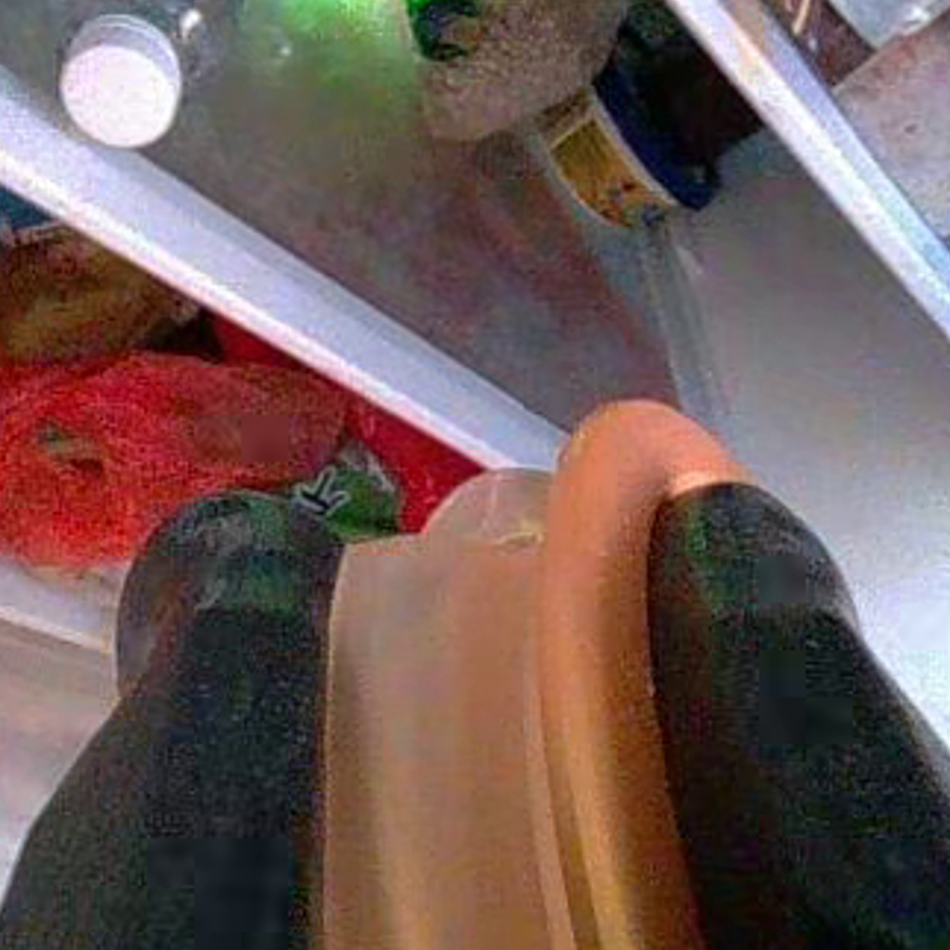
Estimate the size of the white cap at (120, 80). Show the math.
Real span ≈ 3.2 cm
Endpoints: (120, 16), (120, 145)
Span in pixels = 145 - 16 = 129 px
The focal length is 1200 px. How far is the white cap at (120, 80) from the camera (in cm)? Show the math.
Depth = focal length · real span / span in pixels = 1200 · 3.2 / 129 = 29.8 cm
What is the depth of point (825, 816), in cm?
6.0
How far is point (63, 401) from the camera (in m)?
0.496
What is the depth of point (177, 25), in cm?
32.2
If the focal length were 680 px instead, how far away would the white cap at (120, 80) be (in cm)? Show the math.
Depth = focal length · real span / span in pixels = 680 · 3.2 / 129 = 16.9 cm
